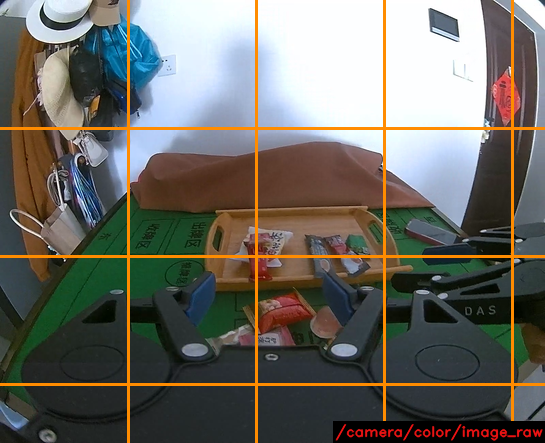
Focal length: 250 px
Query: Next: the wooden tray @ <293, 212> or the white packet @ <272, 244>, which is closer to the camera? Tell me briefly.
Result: Going with the white packet.
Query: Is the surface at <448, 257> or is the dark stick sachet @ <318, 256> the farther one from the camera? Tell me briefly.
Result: Looks like the dark stick sachet @ <318, 256>.
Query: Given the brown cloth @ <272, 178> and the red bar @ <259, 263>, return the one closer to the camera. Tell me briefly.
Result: The closer one is the red bar.
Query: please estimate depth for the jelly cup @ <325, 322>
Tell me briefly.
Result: It's roughly 329mm from the lens.
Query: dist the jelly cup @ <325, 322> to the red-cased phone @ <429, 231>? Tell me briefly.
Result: I'd say 381mm.
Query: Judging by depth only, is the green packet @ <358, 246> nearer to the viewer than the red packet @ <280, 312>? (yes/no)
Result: No.
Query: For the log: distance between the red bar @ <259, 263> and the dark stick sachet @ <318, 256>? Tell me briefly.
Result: 109mm
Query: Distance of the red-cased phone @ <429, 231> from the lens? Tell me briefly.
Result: I'd say 529mm.
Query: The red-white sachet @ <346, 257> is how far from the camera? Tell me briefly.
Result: About 429mm.
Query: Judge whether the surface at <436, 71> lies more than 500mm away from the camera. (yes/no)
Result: Yes.
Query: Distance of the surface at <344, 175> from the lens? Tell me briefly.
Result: The surface at <344, 175> sits about 707mm away.
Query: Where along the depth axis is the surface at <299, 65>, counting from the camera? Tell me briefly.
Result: That's 940mm.
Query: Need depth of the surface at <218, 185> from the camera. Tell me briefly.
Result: Roughly 661mm.
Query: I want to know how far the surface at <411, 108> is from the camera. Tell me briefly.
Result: Looks like 1027mm.
